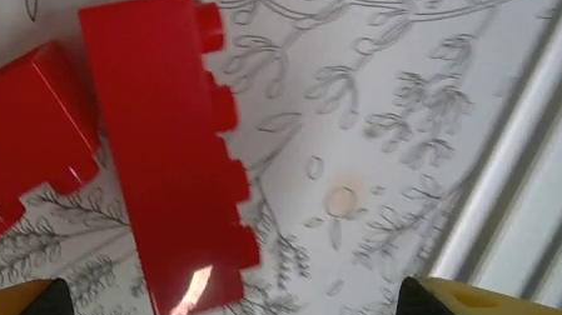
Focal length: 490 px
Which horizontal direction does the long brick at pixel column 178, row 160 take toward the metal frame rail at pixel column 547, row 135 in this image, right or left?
right
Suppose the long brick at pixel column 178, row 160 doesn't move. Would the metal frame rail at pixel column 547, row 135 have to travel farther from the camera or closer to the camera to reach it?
closer
